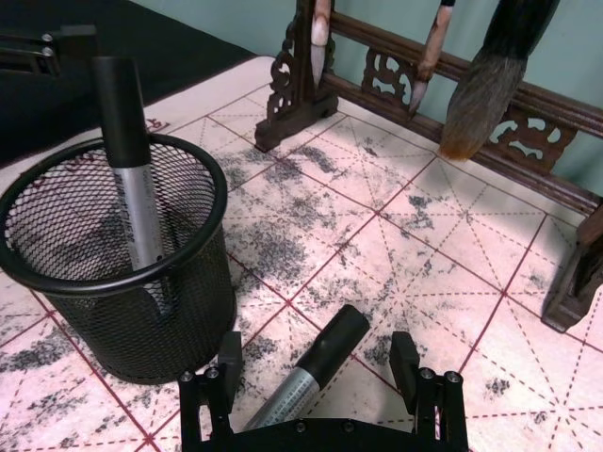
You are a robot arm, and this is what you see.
Input: How far back from the lens is the spot at (134, 145)? Give it in cm. Tell me briefly.
Output: The depth is 15.9 cm.
Input: what depth is the spot at (76, 54) at
Give it in cm. Tell me briefly.
Output: 21.8 cm from the camera.
Input: How far does the spot at (134, 145) sit from the spot at (252, 13)? Give it in cm. Tell me briefly.
Output: Just about 34.6 cm.
Input: how far away is the spot at (166, 96) from the camera in this shot
Give it in cm. Tell me briefly.
Output: Its depth is about 37.5 cm.
Input: How far off is the spot at (174, 275) from whoever took this picture? Give it in cm. Tell me briefly.
Output: It's 13.9 cm away.
Input: Camera-wise, the spot at (252, 13) or the spot at (518, 380), which is closer? Tell me briefly.
Output: The spot at (518, 380) is nearer.
